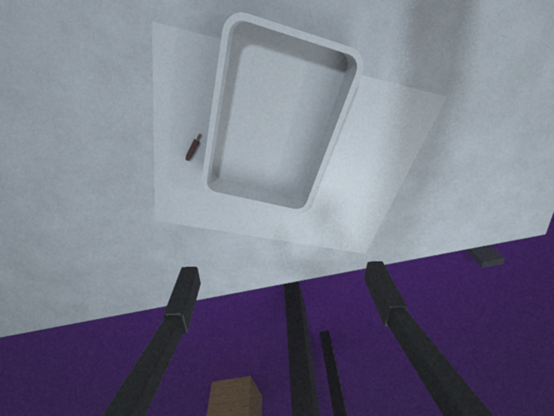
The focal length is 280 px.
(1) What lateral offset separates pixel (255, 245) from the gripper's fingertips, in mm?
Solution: 37 millimeters to the left
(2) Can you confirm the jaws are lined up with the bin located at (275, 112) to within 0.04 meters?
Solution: Yes
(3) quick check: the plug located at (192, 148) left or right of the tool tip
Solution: Left
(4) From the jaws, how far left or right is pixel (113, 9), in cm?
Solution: 20.3 centimeters to the left
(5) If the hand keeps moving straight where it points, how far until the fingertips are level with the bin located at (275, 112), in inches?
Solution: About 12.8 inches
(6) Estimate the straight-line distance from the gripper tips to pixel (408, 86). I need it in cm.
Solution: About 38.9 centimeters
